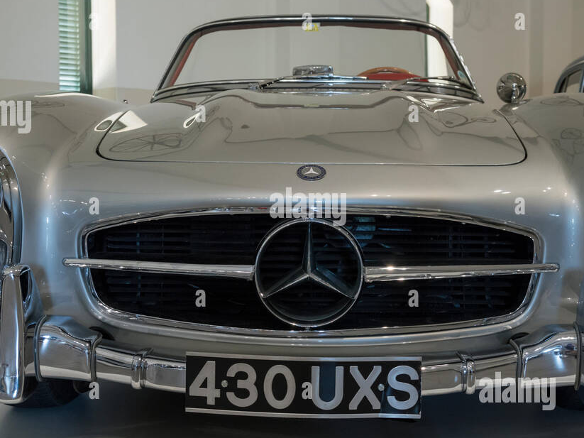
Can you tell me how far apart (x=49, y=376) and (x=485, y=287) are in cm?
84

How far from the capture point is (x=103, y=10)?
18.7ft

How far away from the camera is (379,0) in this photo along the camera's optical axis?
686 centimetres

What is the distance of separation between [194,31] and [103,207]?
4.54 feet

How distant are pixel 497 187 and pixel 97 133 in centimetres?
86

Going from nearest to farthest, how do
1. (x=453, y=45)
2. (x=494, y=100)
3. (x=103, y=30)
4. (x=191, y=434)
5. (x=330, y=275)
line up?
(x=330, y=275) → (x=191, y=434) → (x=453, y=45) → (x=103, y=30) → (x=494, y=100)

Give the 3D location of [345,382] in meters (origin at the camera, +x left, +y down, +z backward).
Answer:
(-0.09, 0.28, -1.33)

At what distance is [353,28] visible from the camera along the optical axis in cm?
273

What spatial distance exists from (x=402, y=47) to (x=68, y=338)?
186cm

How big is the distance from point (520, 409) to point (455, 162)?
72cm

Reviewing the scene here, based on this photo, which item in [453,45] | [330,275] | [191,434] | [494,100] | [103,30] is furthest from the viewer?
[494,100]

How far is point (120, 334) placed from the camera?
1472mm

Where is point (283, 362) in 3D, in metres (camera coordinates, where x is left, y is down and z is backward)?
(0.01, 0.25, -1.34)

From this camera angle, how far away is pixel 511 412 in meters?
1.83

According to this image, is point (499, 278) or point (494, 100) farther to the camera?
point (494, 100)

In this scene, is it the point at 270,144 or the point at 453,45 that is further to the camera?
the point at 453,45

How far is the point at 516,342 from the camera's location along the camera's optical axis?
1385 millimetres

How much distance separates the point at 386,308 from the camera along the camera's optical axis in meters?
1.47

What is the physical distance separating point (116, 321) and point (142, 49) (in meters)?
4.61

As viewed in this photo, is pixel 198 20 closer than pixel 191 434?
No

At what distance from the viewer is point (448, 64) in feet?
8.56

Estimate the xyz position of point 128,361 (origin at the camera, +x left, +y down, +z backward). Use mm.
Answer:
(291, 255, -1372)

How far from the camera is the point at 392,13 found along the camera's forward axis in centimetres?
702
